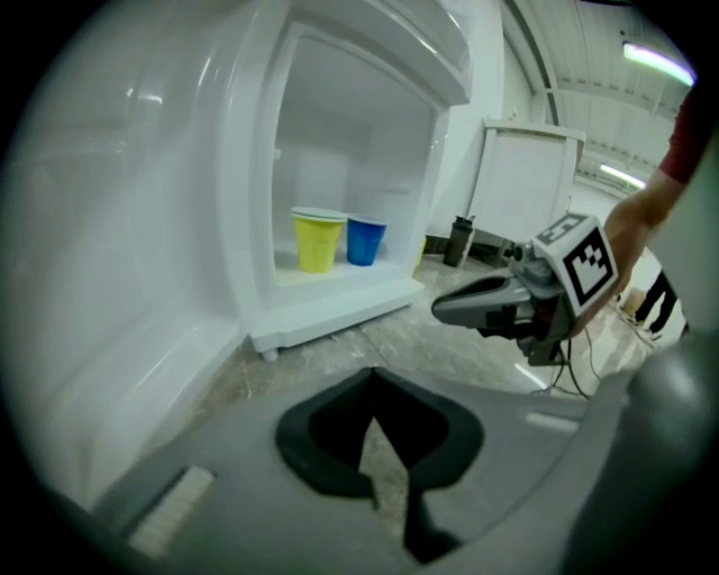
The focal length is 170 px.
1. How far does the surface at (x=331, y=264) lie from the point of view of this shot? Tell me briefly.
Close to 9.9 inches.
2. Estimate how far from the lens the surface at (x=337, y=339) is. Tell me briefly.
Roughly 9.2 inches from the viewpoint.
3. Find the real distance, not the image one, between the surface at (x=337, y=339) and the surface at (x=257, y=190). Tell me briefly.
Approximately 8.0 inches.
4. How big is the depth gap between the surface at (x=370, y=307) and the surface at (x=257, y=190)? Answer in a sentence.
Depth difference is 4.6 inches.
